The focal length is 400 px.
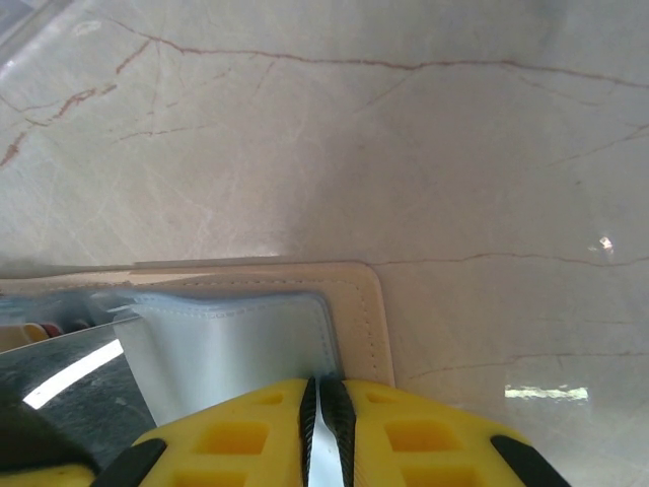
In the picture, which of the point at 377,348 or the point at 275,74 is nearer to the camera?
the point at 275,74

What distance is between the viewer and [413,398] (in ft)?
0.248

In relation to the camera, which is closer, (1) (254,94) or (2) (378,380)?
(1) (254,94)

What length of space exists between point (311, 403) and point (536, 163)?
63 millimetres

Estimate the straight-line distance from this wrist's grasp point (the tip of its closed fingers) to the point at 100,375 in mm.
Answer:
59

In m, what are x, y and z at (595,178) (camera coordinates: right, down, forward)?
(0.042, -0.010, 0.059)

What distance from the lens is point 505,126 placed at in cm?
6.0

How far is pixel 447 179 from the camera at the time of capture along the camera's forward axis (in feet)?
0.215

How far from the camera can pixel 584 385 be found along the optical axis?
3.00 inches

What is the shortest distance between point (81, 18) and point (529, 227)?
85 millimetres

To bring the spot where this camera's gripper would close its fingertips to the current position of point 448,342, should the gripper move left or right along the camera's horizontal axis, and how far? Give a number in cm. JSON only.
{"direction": "right", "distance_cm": 2.4}

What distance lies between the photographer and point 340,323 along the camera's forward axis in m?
0.084

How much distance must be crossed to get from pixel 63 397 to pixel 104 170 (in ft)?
0.210

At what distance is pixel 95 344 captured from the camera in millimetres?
99

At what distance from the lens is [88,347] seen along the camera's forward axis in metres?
0.100

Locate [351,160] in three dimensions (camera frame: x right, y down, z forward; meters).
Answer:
(0.005, -0.014, 0.068)

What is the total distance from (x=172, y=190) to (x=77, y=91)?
0.025 meters

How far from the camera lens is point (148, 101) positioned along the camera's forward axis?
0.240 ft

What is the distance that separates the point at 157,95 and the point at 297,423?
0.064 m

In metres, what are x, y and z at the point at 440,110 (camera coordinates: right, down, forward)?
(0.019, -0.021, 0.061)

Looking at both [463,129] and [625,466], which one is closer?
[463,129]

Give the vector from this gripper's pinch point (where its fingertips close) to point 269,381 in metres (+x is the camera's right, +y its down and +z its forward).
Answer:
(-0.013, -0.003, 0.000)

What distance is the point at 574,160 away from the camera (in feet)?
0.194

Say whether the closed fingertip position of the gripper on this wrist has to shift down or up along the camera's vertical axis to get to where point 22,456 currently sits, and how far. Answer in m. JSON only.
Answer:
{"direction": "down", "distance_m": 0.021}

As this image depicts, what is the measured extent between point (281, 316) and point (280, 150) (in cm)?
3.5
